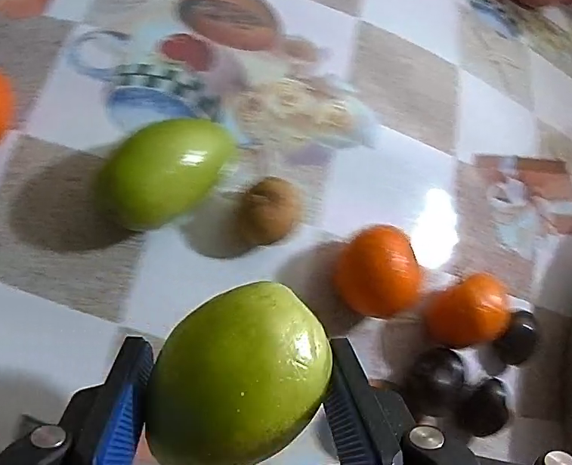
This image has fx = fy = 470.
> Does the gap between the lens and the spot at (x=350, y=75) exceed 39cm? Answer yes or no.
No
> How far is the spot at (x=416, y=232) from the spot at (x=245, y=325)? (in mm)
Approx. 137mm
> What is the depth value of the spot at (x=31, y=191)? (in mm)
Approx. 163mm
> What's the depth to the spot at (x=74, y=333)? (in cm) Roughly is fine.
Approx. 16cm
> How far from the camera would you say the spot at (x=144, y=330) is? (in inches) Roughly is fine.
Approx. 6in
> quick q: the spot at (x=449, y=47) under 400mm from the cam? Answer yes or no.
Yes
